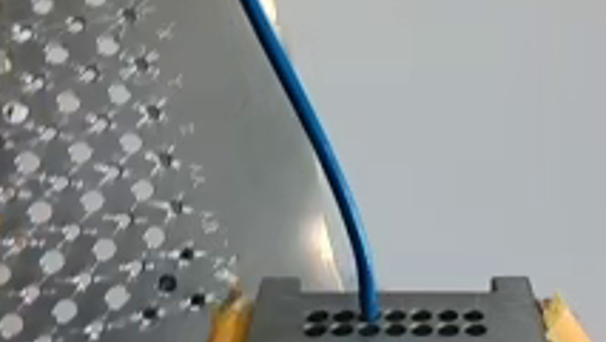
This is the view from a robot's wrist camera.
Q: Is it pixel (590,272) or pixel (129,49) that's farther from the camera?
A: Looks like pixel (590,272).
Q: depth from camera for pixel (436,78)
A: That's 41.5 inches.
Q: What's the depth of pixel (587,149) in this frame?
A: Roughly 43.1 inches from the viewpoint.
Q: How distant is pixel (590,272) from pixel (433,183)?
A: Around 9.7 inches.
